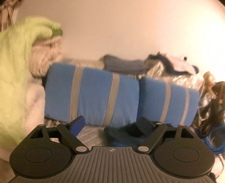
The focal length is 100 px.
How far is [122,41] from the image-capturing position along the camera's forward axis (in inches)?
29.23

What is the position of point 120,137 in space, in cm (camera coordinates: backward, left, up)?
(-50.5, -4.3, -22.1)

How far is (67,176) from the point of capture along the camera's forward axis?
0.037 meters

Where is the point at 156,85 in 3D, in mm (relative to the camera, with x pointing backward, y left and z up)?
(-618, -281, 59)

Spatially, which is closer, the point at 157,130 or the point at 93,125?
the point at 157,130

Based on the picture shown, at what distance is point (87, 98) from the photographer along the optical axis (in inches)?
21.19

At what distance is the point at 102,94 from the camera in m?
0.555

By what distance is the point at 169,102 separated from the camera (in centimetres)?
62.0

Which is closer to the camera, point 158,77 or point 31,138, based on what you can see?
point 31,138

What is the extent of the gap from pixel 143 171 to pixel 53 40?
741 mm

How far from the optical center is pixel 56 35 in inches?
21.49

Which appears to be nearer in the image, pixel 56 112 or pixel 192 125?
pixel 56 112

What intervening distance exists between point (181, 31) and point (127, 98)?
845mm

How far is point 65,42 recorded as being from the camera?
27.13 inches

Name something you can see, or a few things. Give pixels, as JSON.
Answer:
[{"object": "pale green blanket", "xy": [15, 79]}]

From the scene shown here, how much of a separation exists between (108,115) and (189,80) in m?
0.733

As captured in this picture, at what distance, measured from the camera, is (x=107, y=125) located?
1.997 ft

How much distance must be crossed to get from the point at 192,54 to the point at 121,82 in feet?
2.842
